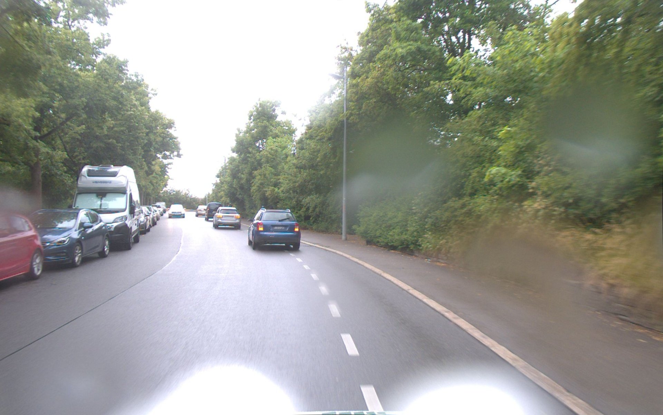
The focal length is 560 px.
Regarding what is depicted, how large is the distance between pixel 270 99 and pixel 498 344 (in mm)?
49395

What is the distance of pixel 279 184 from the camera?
141ft

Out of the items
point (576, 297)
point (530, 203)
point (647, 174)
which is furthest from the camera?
point (530, 203)

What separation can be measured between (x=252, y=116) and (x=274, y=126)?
236cm

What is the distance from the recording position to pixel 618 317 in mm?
7556

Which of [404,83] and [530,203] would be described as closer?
[530,203]

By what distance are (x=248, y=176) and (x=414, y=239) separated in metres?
35.4

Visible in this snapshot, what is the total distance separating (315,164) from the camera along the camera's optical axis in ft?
118

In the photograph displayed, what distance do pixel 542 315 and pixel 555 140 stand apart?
5.13m

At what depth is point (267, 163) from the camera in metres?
45.1

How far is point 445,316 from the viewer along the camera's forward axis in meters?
7.83

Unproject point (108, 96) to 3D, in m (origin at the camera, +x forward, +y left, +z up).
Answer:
(20.72, 8.48, 3.81)

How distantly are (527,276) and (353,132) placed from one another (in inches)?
730

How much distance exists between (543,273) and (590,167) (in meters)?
2.33

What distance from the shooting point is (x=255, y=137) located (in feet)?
172

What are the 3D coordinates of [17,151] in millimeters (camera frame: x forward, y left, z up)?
(16743, 9580, 1490)

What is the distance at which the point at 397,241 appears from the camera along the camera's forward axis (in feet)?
61.0

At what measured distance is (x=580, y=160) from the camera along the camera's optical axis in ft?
32.7

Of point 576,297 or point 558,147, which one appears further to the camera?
point 558,147

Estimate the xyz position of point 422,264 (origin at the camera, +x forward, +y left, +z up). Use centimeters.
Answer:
(1469, -226, -150)

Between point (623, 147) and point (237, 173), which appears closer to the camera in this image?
point (623, 147)

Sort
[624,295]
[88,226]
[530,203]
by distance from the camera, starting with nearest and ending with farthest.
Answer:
[624,295]
[530,203]
[88,226]

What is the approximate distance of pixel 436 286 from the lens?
1059cm
